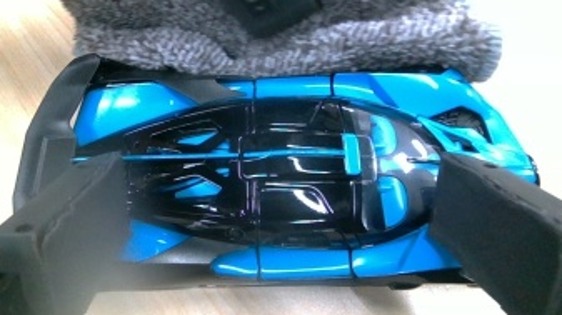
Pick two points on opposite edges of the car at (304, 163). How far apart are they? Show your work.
True size: about 6.2 cm
Edge pixels: (302, 281), (307, 76)
Size in the image = sqrt((307 - 302)^2 + (281 - 76)^2) = 205 px
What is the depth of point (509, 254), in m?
0.068
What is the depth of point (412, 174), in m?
0.103
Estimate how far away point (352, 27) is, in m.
0.115
